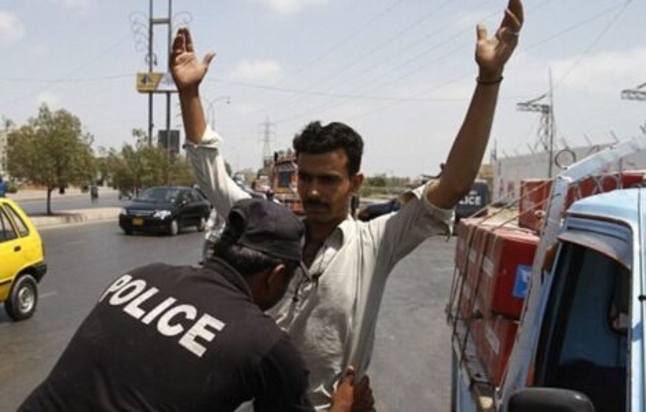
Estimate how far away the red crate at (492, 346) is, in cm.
331.6
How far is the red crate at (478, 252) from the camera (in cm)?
416.8
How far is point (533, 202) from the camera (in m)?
4.270
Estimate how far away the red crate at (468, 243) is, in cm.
497.7
